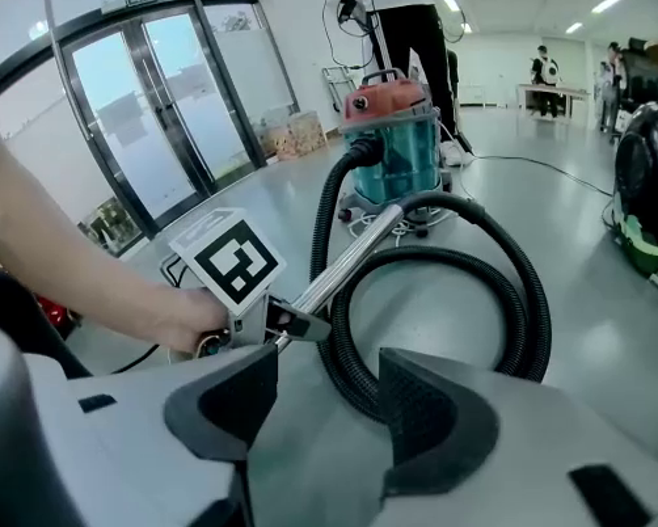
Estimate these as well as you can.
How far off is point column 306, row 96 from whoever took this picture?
7.7 ft
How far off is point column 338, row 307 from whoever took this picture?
1.3 ft
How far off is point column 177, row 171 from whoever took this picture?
5.8 ft
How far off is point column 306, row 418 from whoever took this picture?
1.0 ft
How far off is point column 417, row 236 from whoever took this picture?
1.9 ft
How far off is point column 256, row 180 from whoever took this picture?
6.5 ft
